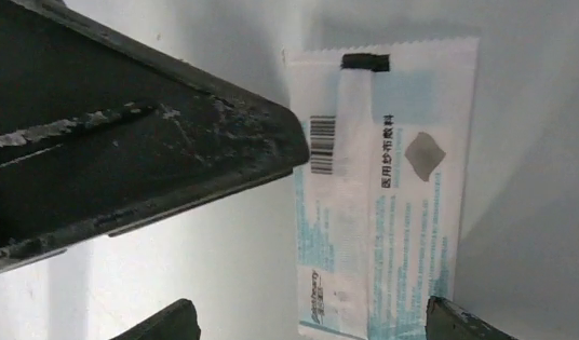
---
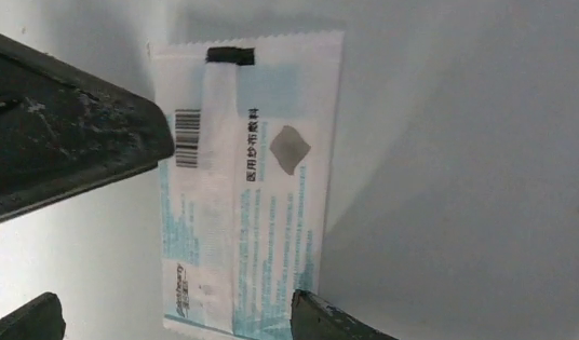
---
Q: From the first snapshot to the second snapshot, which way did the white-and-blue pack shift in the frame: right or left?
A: left
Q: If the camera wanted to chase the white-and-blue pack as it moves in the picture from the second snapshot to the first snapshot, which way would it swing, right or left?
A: right
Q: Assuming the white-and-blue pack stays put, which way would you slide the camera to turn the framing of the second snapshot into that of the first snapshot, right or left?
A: left
